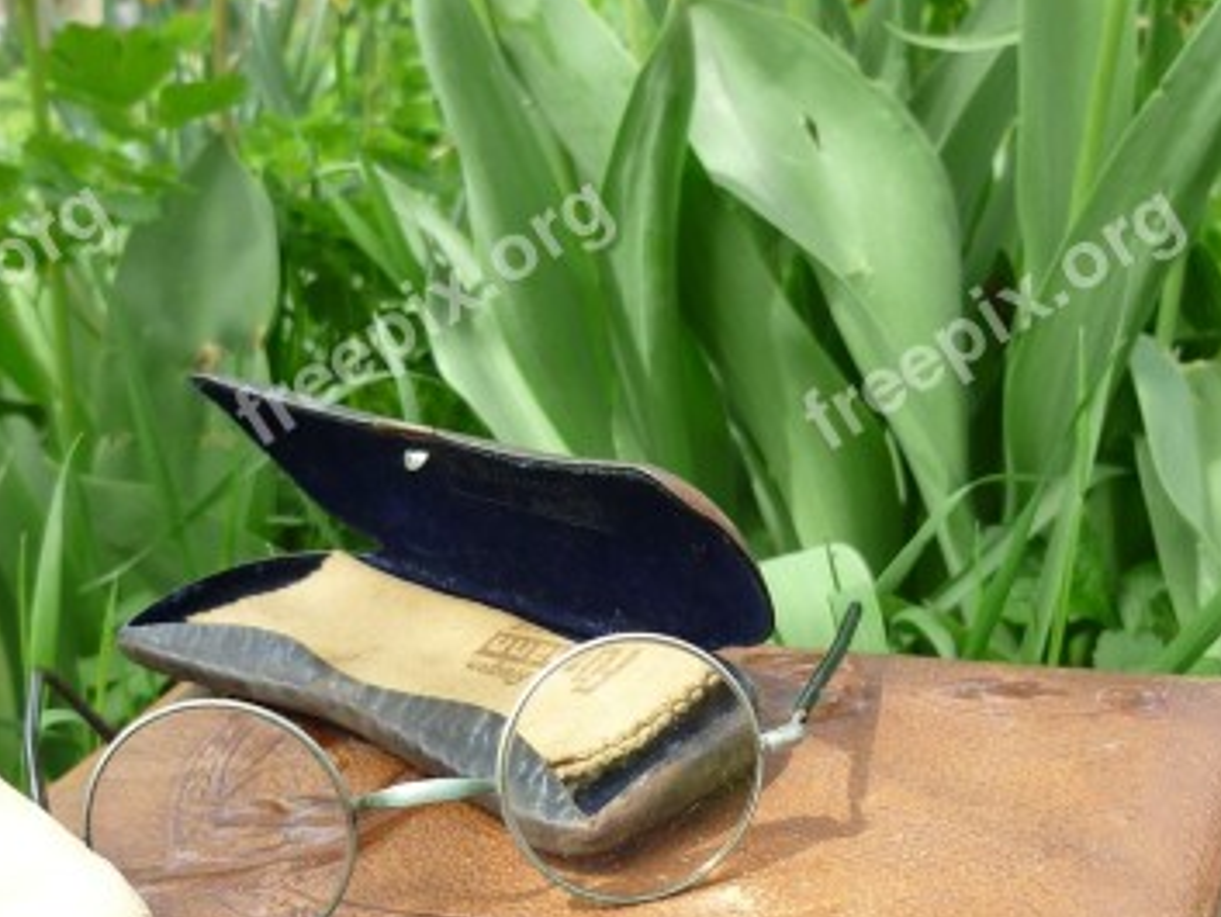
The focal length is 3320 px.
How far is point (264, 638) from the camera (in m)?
0.640
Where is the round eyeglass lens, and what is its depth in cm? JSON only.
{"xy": [631, 766], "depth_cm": 56.2}
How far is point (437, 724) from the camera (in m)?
0.597
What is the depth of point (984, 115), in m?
0.803
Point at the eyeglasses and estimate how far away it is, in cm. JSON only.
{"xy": [555, 780], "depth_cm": 55.7}
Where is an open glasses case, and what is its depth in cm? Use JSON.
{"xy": [447, 579], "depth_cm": 65.4}
